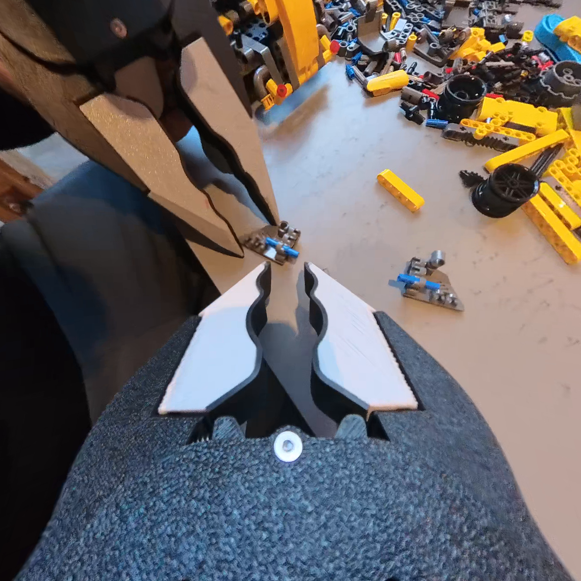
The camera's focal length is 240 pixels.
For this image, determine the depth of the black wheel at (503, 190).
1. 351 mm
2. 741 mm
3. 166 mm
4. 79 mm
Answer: 3
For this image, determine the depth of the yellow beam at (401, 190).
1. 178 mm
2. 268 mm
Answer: 1
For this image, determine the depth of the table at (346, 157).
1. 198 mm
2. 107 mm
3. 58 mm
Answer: 1
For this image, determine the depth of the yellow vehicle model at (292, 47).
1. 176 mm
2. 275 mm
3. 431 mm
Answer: 1
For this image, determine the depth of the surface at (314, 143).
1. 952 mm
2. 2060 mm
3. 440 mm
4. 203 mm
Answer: 4
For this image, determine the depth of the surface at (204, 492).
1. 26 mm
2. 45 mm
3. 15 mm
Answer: 2
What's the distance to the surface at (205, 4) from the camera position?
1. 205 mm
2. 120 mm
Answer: 2
